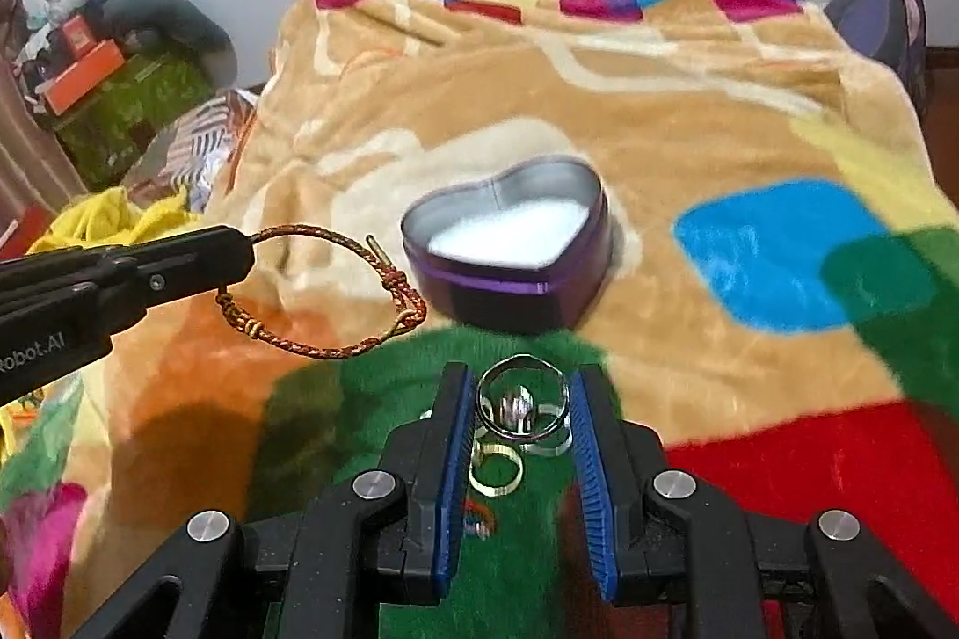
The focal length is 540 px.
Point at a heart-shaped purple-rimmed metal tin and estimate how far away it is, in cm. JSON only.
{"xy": [509, 299], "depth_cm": 21.7}
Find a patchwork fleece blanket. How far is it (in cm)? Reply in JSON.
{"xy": [817, 335], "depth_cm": 18.5}
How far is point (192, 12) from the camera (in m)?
1.41
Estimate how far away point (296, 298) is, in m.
0.28
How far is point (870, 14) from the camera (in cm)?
103.4
